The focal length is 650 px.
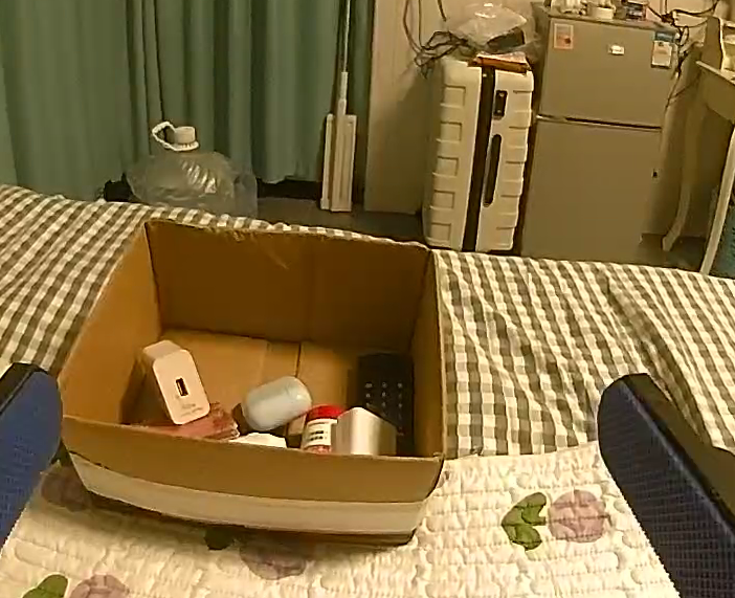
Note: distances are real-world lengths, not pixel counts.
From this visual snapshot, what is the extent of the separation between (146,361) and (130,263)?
0.070 m

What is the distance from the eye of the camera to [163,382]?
41.6cm

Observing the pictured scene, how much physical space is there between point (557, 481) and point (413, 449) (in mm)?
104

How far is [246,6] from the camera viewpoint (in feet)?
6.930

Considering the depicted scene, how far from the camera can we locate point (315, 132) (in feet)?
7.656

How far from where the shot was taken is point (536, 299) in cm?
60.4

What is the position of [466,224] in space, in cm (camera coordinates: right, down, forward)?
(30.2, -22.2, 194.9)

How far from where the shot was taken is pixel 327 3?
6.827ft

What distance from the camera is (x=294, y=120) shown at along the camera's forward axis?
7.631 feet

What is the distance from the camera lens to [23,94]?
1.569 metres

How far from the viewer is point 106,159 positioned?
2.172 m

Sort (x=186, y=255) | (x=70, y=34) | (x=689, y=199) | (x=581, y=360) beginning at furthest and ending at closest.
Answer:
(x=689, y=199) → (x=70, y=34) → (x=581, y=360) → (x=186, y=255)

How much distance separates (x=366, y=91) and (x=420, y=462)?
6.687 ft

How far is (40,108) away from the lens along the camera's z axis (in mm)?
1667

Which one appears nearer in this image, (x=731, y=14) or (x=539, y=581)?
(x=539, y=581)

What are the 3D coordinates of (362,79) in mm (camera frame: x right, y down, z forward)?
(-13, -771, 2188)

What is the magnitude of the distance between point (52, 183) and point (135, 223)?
1.418 metres

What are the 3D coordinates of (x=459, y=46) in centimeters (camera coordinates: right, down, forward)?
(29.3, -77.5, 189.0)

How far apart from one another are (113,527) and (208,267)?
0.208m

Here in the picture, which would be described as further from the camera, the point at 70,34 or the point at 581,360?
the point at 70,34

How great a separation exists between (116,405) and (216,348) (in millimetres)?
110

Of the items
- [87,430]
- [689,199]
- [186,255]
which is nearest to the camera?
[87,430]

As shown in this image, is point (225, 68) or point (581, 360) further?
point (225, 68)
